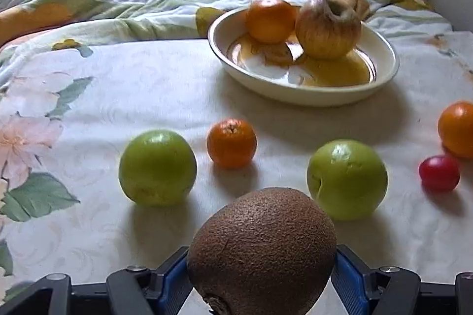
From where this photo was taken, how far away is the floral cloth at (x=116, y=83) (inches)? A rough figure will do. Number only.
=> 13
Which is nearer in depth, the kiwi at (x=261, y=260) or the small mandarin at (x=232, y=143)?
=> kiwi
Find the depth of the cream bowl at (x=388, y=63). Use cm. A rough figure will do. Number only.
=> 36
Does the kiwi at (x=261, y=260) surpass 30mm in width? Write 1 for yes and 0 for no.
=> 1
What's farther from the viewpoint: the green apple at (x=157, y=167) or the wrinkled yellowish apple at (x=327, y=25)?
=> wrinkled yellowish apple
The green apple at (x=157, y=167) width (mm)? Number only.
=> 50
